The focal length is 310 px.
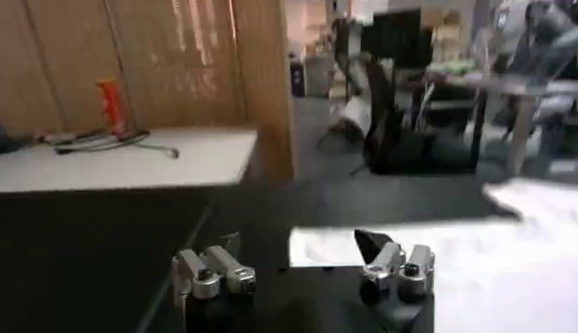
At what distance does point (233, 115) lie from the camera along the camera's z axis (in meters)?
1.429

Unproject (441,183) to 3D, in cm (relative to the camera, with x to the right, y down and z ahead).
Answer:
(30.4, 3.4, 62.8)

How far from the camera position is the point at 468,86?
6.251 ft

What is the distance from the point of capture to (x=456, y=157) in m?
1.719

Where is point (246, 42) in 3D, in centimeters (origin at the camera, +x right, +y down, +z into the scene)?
(-17.2, -50.4, 125.9)

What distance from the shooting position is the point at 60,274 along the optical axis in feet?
1.527

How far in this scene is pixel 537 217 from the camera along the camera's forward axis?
490mm

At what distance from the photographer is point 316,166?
125.00 inches

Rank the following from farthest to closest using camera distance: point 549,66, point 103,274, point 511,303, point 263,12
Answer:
point 549,66, point 263,12, point 103,274, point 511,303

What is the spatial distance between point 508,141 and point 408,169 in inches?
53.90

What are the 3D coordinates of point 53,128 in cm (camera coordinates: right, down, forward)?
(-113.4, -18.3, 147.1)

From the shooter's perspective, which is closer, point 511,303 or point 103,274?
point 511,303

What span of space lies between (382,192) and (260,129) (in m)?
0.779

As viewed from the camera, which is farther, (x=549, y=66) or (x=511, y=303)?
(x=549, y=66)

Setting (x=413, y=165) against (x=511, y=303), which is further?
(x=413, y=165)

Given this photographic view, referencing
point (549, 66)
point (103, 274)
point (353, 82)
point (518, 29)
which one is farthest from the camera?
point (353, 82)

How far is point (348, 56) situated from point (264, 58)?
8.935ft

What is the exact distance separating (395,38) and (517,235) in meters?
2.351

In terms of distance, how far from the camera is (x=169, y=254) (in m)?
0.489

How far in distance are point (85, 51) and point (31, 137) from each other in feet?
1.603

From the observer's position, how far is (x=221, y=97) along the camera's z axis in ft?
4.630

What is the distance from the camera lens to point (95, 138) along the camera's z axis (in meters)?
1.293

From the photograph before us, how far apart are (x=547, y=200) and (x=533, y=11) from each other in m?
2.559
